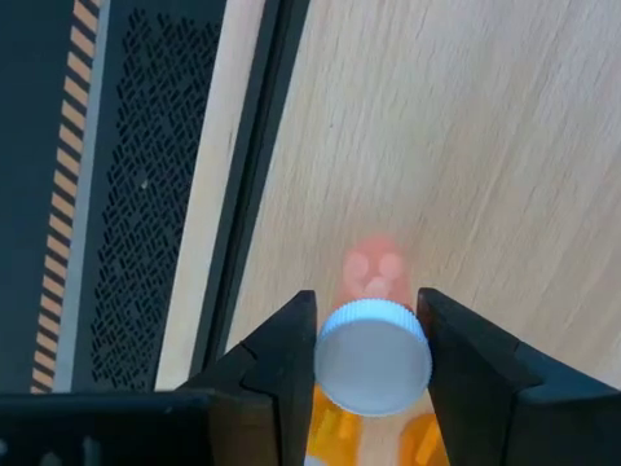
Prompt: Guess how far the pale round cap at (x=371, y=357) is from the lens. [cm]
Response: 8.8 cm.

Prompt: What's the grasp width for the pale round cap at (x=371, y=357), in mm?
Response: 24 mm.

